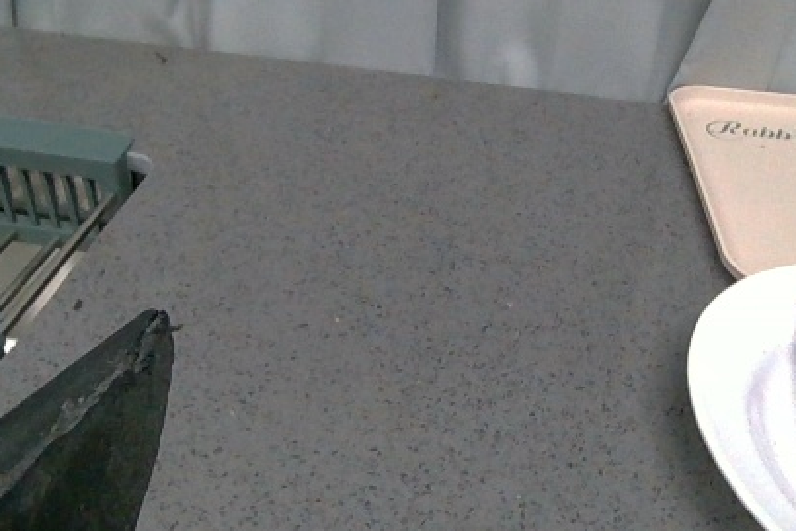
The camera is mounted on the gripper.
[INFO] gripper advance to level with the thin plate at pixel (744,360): 218 mm
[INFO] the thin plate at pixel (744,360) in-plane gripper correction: 155 mm right, then 196 mm down
